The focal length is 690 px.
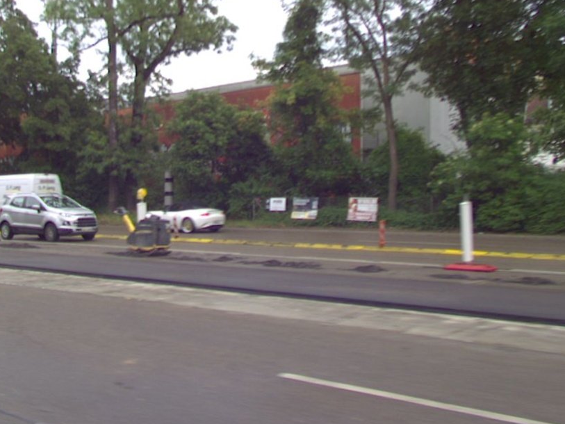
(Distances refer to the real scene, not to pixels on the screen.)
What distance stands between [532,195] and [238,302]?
15156 mm

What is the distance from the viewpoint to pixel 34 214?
875 inches

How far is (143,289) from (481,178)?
592 inches

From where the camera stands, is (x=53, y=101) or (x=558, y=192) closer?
(x=558, y=192)

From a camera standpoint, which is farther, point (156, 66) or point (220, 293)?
point (156, 66)

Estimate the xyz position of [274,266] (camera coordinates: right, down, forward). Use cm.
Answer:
(-18, 105, 1389)

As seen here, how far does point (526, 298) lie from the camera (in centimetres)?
986

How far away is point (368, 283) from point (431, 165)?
705 inches

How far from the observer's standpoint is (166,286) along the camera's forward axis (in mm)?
11824

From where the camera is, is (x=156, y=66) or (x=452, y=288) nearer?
(x=452, y=288)

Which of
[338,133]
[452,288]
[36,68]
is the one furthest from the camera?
[36,68]

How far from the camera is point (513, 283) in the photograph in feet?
36.9

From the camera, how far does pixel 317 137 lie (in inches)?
1125

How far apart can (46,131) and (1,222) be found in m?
12.5

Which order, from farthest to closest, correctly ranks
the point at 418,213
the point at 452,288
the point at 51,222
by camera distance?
the point at 418,213 → the point at 51,222 → the point at 452,288

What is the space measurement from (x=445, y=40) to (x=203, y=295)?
18167 millimetres

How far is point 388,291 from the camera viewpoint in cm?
1056

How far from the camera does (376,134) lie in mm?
29341

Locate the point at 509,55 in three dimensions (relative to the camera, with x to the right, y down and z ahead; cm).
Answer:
(765, -519, 2470)

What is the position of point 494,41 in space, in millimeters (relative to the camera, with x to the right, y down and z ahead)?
(7166, -5705, 24738)

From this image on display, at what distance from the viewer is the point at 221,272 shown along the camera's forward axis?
513 inches

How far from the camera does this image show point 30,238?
22199 mm

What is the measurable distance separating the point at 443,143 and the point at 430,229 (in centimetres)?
1125
